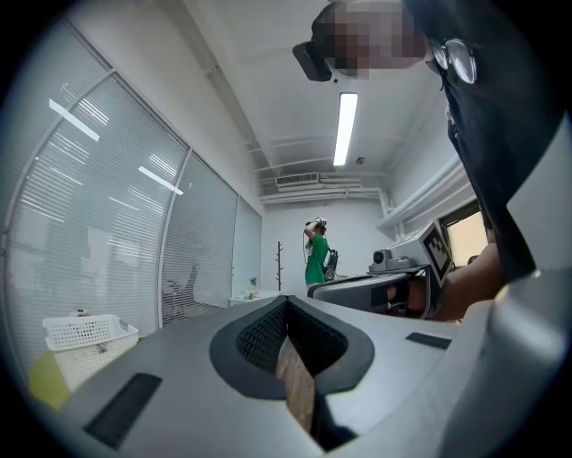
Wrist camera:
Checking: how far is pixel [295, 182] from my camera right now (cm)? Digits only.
263.0
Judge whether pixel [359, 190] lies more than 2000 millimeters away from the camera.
Yes.
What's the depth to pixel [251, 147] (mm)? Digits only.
2447
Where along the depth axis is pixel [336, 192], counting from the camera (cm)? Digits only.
276.8
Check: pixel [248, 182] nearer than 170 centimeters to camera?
No.
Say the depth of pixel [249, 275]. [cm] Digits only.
227.8
